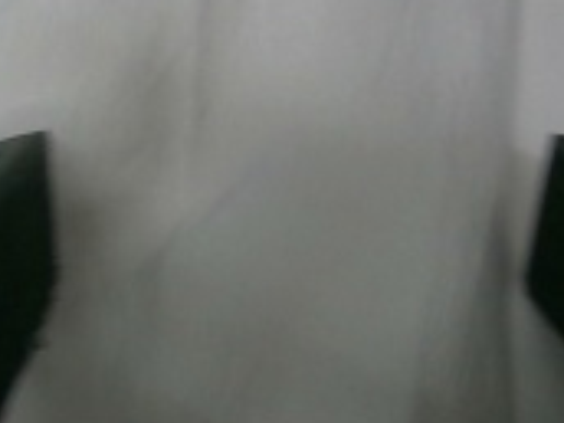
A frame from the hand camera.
Which of these is closer to the viewer: the spot at pixel (241, 40) or the spot at pixel (545, 208)? Answer in JSON. Answer: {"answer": "spot at pixel (545, 208)"}
Which of these is closer to the viewer: the spot at pixel (306, 257) or the spot at pixel (457, 44)? Answer in JSON. Answer: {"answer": "spot at pixel (306, 257)"}
Find the depth of the spot at pixel (536, 83). (Unit: m) No need to be exact. Answer in JSON. Answer: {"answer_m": 0.13}
From this vantage point, how far off is the spot at pixel (326, 241)? (Unit: m) No need to be exact. Answer in JSON. Answer: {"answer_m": 0.11}
Find the real distance, not the image one, between the spot at pixel (536, 83) and the spot at pixel (326, 241). (Unit: m) No need to be exact. Answer in JSON. Answer: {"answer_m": 0.05}
